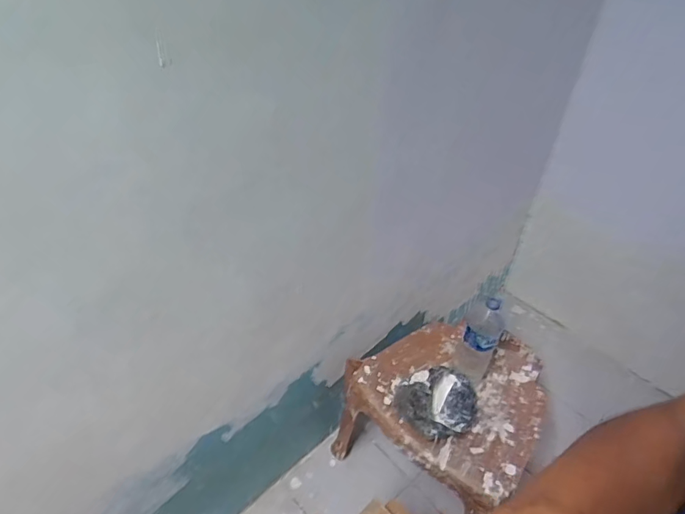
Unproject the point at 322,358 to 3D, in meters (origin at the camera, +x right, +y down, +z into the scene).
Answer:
(-0.052, 0.265, 1.164)

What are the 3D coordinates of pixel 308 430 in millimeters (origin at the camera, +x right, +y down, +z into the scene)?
(-102, 524, 1345)

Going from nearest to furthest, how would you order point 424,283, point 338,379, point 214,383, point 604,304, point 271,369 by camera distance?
point 214,383 < point 271,369 < point 338,379 < point 424,283 < point 604,304

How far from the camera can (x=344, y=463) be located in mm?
1385

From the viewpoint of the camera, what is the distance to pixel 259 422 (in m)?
1.106

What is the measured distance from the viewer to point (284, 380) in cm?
108.2

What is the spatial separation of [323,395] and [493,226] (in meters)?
0.720

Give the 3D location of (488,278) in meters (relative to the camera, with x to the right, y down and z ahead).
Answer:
(0.559, 0.083, 1.709)

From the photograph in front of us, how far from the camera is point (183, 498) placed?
108.5 centimetres

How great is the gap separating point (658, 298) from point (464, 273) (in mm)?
682

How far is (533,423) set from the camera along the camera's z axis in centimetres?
109.3

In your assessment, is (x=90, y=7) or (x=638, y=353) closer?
(x=90, y=7)

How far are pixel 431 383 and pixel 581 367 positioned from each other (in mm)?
940

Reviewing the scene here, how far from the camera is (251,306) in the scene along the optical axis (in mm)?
890

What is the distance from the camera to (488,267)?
1633mm

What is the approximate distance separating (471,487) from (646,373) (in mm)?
1058

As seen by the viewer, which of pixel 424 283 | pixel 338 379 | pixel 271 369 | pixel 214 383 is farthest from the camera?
pixel 424 283

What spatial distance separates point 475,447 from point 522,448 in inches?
4.30

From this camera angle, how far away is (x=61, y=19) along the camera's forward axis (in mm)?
487

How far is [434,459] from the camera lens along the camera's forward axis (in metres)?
1.002

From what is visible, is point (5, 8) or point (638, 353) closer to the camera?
point (5, 8)

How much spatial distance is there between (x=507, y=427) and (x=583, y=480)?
34.98 inches

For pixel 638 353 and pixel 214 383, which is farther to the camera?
pixel 638 353
